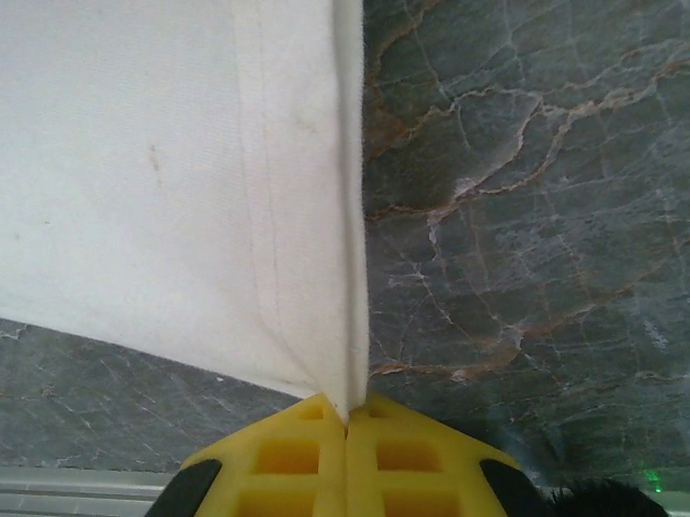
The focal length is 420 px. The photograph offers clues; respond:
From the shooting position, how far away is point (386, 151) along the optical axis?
108 mm

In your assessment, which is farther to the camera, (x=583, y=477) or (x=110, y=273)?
(x=583, y=477)

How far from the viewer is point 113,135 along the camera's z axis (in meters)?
0.117

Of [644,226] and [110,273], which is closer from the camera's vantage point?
[644,226]

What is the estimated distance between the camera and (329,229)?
0.364 ft

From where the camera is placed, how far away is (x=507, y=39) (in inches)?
3.55

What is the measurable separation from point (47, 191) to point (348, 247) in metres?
0.099

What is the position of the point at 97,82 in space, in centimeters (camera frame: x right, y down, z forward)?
(-6.6, -4.5, 10.9)

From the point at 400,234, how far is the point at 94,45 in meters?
0.093

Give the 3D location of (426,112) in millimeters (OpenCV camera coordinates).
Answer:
(19, -34, 101)

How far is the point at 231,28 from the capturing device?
0.314ft

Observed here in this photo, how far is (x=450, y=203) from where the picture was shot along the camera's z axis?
0.114 meters

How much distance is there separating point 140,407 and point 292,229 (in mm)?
139

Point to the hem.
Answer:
(325,270)

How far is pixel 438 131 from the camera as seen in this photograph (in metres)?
0.103

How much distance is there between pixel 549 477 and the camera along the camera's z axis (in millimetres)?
178

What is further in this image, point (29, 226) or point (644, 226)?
point (29, 226)

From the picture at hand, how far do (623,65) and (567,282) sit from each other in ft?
0.194
